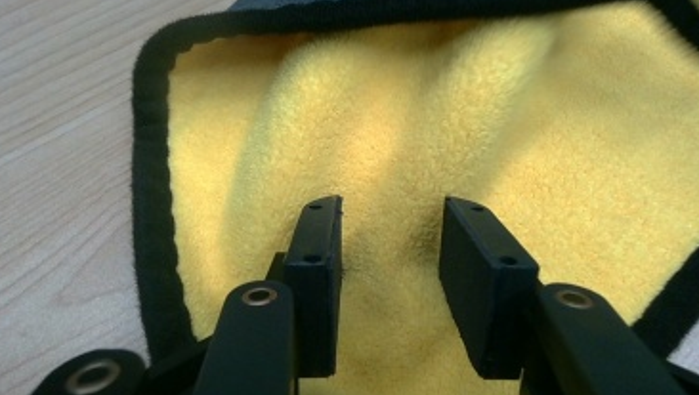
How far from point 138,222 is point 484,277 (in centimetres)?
9.6

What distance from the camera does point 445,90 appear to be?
135 millimetres

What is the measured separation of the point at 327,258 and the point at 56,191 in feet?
0.325

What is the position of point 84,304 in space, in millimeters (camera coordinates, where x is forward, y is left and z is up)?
(110, 71, -29)

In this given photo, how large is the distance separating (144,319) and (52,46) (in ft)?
0.369

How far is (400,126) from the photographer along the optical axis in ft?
0.444

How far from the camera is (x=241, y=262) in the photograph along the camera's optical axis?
99mm

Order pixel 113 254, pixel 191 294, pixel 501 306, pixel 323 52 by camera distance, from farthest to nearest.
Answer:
pixel 323 52, pixel 113 254, pixel 191 294, pixel 501 306

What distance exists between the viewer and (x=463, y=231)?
0.281 feet

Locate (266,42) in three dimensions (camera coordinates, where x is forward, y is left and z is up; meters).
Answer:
(0.141, 0.028, 0.052)

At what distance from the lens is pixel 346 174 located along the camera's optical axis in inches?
4.47

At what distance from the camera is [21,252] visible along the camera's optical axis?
0.381 feet

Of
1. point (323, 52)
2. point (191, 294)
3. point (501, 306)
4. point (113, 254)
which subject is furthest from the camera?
point (323, 52)

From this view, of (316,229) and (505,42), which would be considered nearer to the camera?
(316,229)

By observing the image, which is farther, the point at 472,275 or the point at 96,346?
the point at 96,346

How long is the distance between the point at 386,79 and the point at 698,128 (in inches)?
4.14

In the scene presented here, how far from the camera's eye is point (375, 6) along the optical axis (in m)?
0.144

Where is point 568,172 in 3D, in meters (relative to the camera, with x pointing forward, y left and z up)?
(0.121, -0.065, 0.007)

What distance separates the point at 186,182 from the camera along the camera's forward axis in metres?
0.112

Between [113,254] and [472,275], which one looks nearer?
[472,275]

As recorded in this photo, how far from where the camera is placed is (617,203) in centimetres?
11.6

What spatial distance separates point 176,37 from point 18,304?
90 mm
